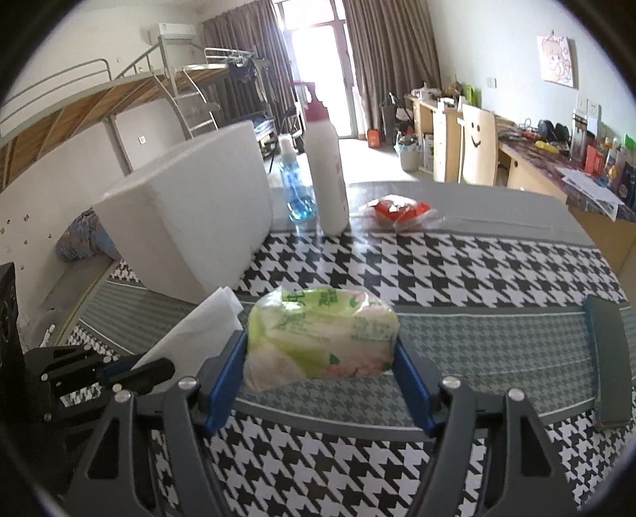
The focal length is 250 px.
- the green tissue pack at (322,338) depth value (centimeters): 10.3
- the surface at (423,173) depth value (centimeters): 212.8
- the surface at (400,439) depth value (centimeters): 13.4
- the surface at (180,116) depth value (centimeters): 129.9
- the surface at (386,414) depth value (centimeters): 15.1
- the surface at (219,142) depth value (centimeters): 21.5
